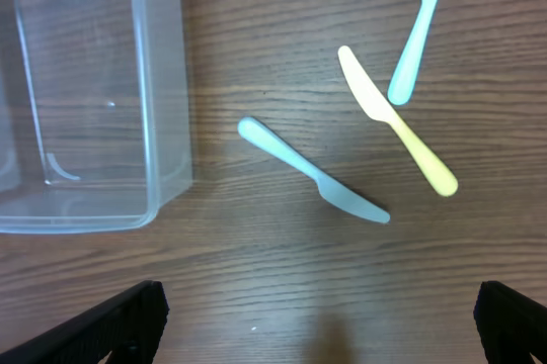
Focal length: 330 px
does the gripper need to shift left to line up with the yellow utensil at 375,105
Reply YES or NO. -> NO
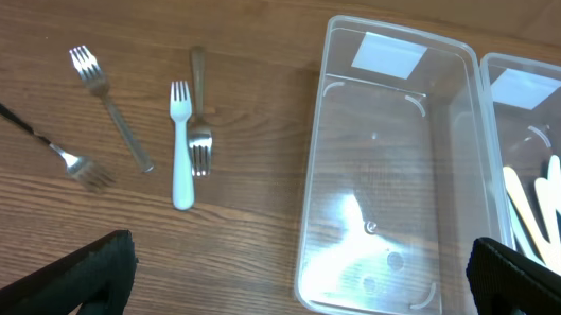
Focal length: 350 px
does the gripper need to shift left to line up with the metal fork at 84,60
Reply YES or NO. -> YES
